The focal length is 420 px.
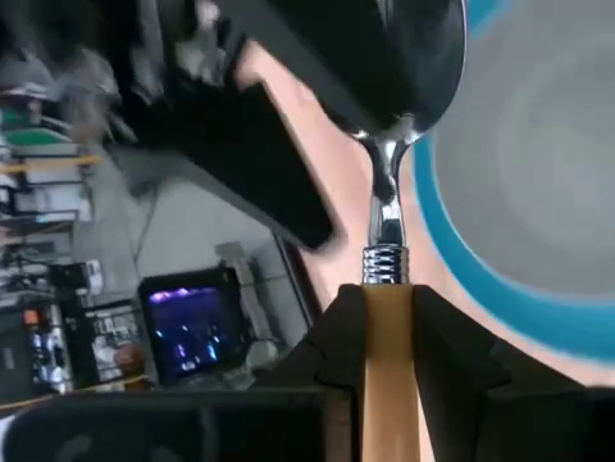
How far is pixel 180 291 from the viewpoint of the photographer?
2.40 meters

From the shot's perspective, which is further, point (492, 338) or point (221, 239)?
point (221, 239)

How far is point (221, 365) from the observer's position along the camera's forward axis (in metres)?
2.34

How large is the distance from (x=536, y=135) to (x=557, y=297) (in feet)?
0.35

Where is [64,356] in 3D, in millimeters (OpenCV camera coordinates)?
(-1586, 823, 2884)

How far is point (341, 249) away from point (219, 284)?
6.997 ft

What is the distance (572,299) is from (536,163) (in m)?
0.09

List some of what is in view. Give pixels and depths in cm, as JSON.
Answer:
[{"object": "grey bowl", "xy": [605, 141], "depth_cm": 22.5}, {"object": "silver spoon", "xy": [390, 193], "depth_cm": 10.1}]

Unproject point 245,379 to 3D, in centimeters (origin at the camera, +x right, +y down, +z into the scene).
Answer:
(-36.6, 88.8, 252.8)

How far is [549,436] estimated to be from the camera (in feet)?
0.14

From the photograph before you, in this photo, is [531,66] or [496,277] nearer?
[531,66]

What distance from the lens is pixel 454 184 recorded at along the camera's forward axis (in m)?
0.26

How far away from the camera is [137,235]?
4.87m

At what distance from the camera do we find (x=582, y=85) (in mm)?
228

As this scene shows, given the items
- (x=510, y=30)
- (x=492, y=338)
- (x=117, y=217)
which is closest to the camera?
(x=492, y=338)

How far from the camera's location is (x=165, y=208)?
3940 mm

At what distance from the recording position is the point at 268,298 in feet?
8.17

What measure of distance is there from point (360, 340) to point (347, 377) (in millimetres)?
14
